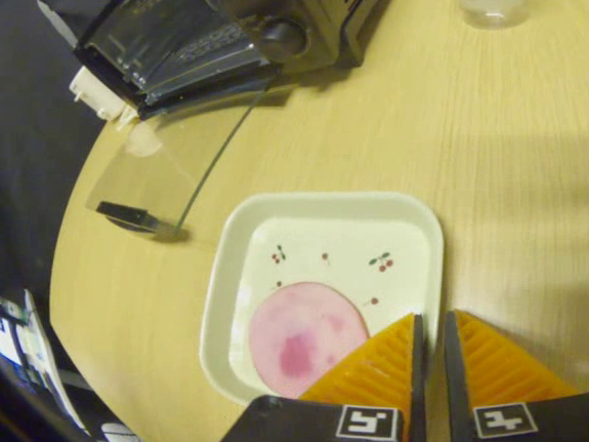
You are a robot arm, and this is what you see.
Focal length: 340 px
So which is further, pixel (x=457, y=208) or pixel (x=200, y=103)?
Pixel (x=200, y=103).
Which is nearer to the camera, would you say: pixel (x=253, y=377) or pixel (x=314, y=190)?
Pixel (x=253, y=377).
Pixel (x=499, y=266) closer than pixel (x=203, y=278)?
Yes.
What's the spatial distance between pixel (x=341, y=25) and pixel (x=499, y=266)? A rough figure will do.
23 cm.
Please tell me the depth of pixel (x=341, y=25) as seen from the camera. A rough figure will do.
22 cm.
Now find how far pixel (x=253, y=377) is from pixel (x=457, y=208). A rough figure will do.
17 cm.
